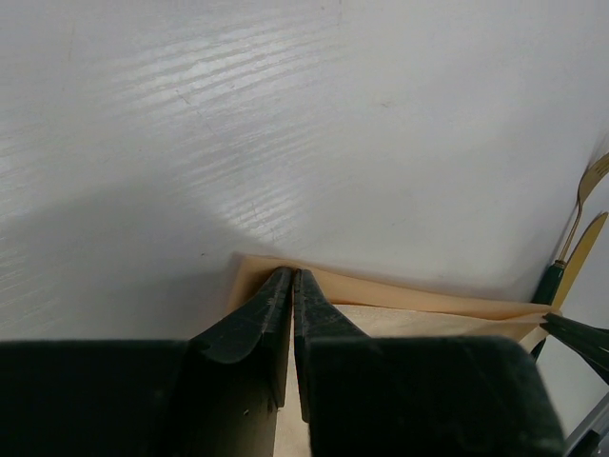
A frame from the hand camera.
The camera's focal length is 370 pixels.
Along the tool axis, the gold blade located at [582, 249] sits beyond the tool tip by 9.6cm.
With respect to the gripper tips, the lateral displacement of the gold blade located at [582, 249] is 23.0cm right.
